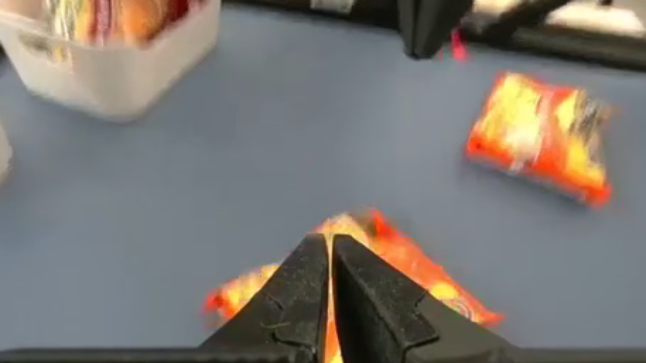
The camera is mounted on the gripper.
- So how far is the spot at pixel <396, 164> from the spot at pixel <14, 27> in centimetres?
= 32.3
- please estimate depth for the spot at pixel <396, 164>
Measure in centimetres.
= 39.0
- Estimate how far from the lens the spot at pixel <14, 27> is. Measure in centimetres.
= 33.4
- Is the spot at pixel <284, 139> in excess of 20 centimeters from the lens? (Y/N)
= Y.
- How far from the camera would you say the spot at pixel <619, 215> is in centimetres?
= 38.2
